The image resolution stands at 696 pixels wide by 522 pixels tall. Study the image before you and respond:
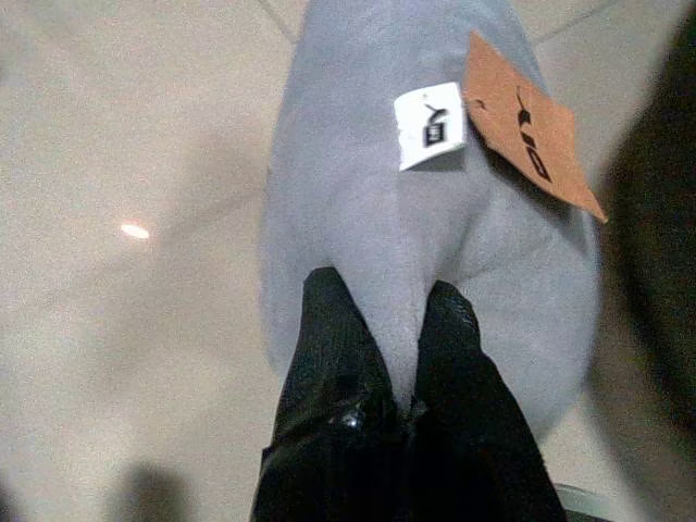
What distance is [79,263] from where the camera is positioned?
61.0cm

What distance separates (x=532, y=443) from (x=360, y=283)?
3.4 cm

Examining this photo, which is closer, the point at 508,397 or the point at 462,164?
the point at 508,397

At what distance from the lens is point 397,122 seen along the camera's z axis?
0.106 metres

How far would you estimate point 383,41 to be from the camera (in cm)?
12.7

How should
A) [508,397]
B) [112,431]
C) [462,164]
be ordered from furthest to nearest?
[112,431] → [462,164] → [508,397]

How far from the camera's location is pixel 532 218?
0.124m

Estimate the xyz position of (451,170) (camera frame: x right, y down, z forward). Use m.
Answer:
(0.024, -0.020, 0.101)

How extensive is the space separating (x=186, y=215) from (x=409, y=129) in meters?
0.564

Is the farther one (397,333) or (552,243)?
(552,243)

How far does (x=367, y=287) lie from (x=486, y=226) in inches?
1.98

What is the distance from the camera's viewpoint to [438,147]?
0.319ft

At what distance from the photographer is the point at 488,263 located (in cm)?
11.2

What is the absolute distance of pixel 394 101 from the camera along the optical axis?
4.41 inches

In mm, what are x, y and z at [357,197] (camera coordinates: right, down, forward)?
(2, -12, 90)

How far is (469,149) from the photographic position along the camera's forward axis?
0.360 ft

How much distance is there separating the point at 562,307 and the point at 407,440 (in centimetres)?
8.7
